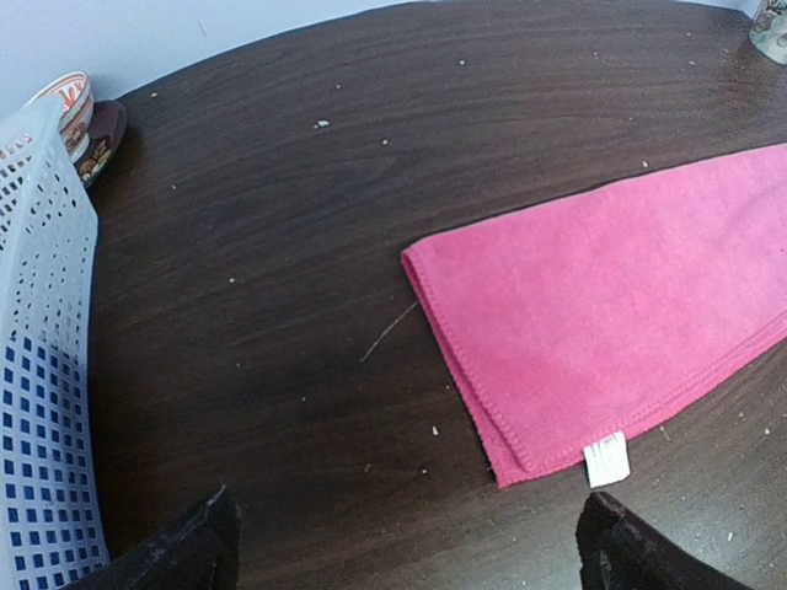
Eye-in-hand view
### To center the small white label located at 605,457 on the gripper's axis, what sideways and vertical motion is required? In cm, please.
right 10.4 centimetres, down 6.4 centimetres

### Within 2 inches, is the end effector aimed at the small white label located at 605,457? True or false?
false

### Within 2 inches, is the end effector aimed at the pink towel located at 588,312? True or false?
false

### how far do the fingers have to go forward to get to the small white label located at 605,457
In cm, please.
7.9 centimetres

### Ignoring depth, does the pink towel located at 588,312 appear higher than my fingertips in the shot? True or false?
true

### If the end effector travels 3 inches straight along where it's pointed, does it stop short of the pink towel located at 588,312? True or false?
true

